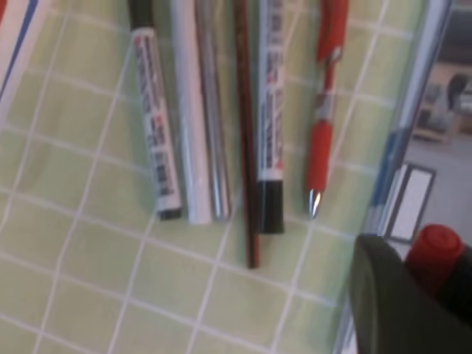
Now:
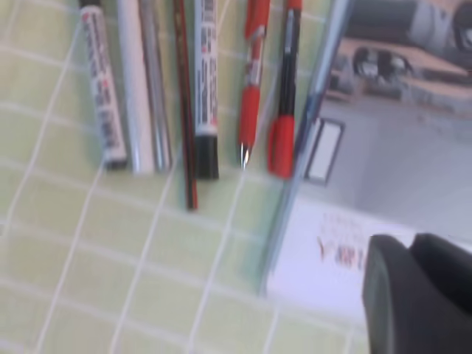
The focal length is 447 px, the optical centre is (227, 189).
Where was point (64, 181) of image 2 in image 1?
[115, 226]
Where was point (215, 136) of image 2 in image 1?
[280, 181]
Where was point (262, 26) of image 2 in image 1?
[337, 47]
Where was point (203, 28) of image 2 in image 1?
[268, 53]
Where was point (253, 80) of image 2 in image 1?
[325, 114]
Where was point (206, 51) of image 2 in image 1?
[272, 81]
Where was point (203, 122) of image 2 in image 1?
[268, 166]
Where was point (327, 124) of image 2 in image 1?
[415, 171]
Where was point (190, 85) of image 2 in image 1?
[252, 120]
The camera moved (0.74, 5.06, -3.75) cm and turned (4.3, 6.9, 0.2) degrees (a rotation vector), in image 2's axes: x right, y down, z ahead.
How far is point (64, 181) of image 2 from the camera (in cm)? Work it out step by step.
Match in image 1: (115, 226)
Lens distortion: small
Without the rotation = (115, 226) rotated by (-4.3, -6.9, -0.2) degrees = (55, 263)
Parallax in y = 263 − 181 = 82 px
Pixels from centre = 263 − 189 = 74 px
Depth = (focal length × move down − pixels from centre × move ahead) ÷ parallax = (447 × 5.06 − 74 × (-3.75)) ÷ 82 = (2261.82 − (-277.5)) ÷ 82 = 2539.32 ÷ 82 = 31.0 cm
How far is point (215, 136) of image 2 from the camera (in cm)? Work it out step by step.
Match in image 1: (280, 181)
Lens distortion: small
Without the rotation = (280, 181) rotated by (-4.3, -6.9, -0.2) degrees = (226, 214)
Parallax in y = 214 − 136 = 78 px
Pixels from centre = 214 − 189 = 25 px
Depth = (focal length × move down − pixels from centre × move ahead) ÷ parallax = (447 × 5.06 − 25 × (-3.75)) ÷ 78 = (2261.82 − (-93.75)) ÷ 78 = 2355.57 ÷ 78 = 30.2 cm
